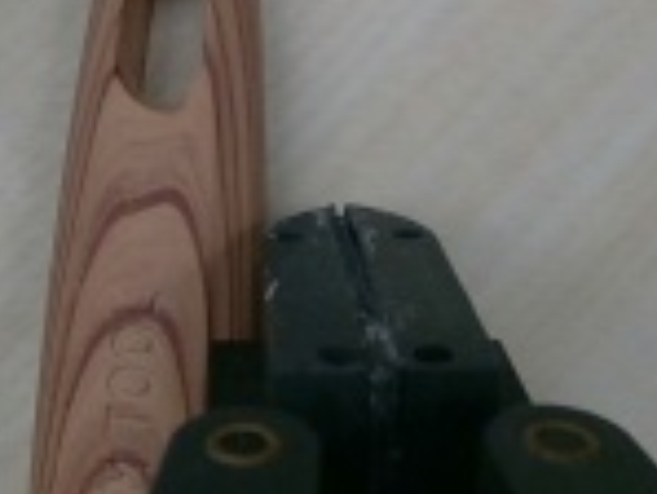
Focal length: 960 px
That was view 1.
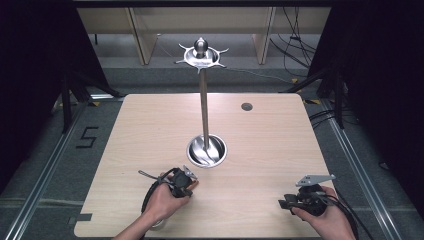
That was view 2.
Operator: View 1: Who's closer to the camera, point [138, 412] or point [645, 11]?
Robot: point [138, 412]
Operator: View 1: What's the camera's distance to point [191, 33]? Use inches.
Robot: 4.6 inches
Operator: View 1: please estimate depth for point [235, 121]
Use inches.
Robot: 3.7 inches
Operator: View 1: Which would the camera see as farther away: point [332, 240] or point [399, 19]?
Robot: point [399, 19]
